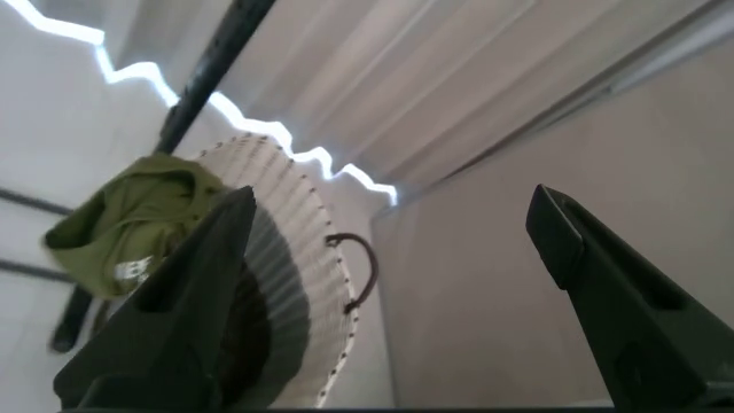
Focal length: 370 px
**How far are the spot at (151, 101) and the spot at (371, 365) from each other? I need it in cm. Tell me briefly.**
Around 106.8 cm, point to point.

**How far are the spot at (529, 254) and the spot at (602, 24) from each other? I need it in cm. Tell me briefly.**
Around 72.5 cm, point to point.

**How far are the spot at (458, 192) and the spot at (23, 282) from each other? I need it in cm. Tell me briefly.**
Around 120.0 cm, point to point.

**Would you say the spot at (151, 101) lies more than 250 cm from where the camera is?**
No

**What depth would a depth sensor at the camera report for the spot at (385, 49)? I need it in cm. Tell me briefly.**
111.0 cm from the camera.

